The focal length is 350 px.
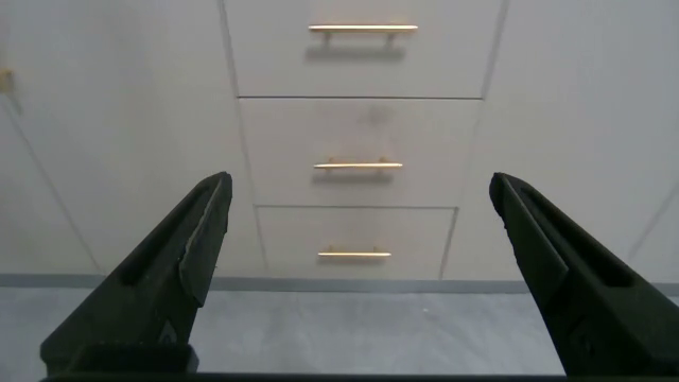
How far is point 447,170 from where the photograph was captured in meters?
0.629

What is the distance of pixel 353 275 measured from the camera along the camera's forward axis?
0.832 meters

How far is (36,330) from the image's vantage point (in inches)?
30.48

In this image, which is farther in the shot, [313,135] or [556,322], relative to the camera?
[313,135]

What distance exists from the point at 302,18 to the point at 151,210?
495 mm

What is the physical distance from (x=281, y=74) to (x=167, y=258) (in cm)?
49.1

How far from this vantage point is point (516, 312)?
0.802 metres

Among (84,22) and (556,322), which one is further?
(84,22)

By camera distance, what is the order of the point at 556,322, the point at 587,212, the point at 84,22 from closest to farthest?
the point at 556,322
the point at 84,22
the point at 587,212

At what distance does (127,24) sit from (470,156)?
578 mm

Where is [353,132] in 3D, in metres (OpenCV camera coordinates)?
(0.027, -0.098, 0.587)

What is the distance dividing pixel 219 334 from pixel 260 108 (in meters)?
0.512

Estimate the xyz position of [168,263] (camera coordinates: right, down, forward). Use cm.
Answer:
(-4.0, 1.7, 8.1)

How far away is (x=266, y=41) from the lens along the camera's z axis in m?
0.503

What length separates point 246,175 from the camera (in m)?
0.648

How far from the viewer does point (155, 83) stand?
0.545m

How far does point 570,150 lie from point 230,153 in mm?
603

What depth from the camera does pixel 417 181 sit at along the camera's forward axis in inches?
25.43

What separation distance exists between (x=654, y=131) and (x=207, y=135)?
0.767 metres

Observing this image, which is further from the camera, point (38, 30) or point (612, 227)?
point (612, 227)

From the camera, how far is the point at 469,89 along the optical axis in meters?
0.543

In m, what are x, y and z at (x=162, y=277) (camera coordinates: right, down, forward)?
(-0.039, 0.020, 0.078)

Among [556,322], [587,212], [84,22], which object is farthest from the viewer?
[587,212]
